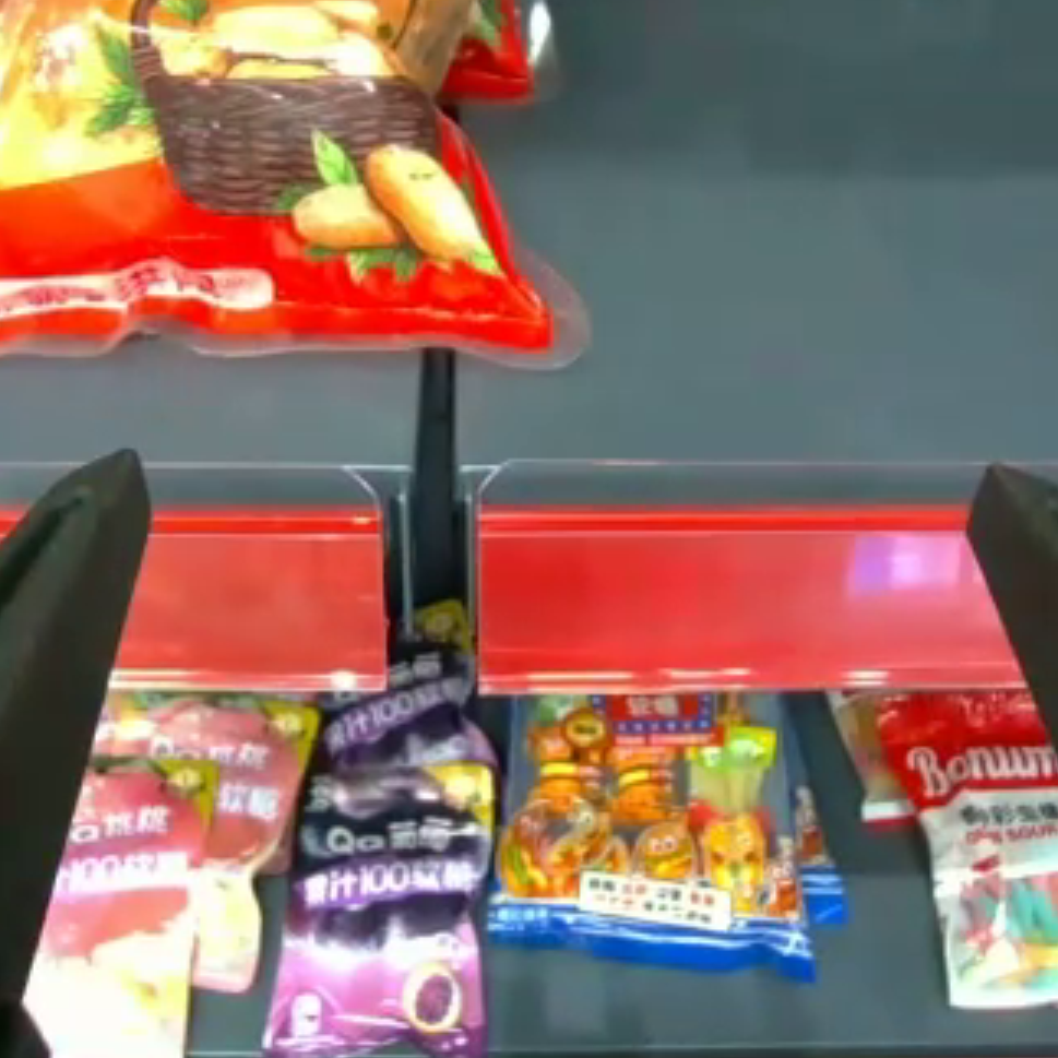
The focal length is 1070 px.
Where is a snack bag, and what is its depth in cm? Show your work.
Position in the image: (653, 846)
Edge pixels: (512, 811), (795, 839)
Size in the image = √((795 − 512)² + (839 − 811)²) = 284 px
True size ≈ 15.3 cm
Depth = focal length × true size ÷ size in the image = 1070 × 15.3 ÷ 284 = 57.6 cm
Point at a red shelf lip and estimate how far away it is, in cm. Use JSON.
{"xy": [643, 601], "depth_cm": 22.3}
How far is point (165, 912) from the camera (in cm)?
55.0
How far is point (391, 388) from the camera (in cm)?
24.3
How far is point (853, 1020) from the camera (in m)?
0.537
